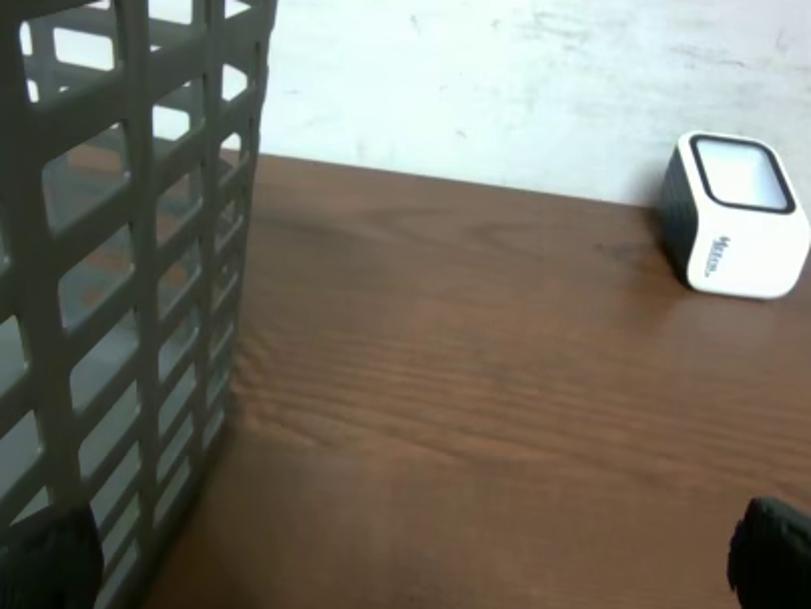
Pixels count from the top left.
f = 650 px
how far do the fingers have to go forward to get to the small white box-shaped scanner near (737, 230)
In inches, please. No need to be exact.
Looks like 15 in.
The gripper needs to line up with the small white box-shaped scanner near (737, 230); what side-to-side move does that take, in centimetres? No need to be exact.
Just about 23 cm to the right.
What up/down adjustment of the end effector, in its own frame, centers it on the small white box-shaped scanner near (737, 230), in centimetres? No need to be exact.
You'd move 9 cm down.
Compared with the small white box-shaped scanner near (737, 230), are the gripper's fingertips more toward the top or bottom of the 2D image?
The gripper's fingertips are nearer the bottom of the 2D image than the small white box-shaped scanner near (737, 230).
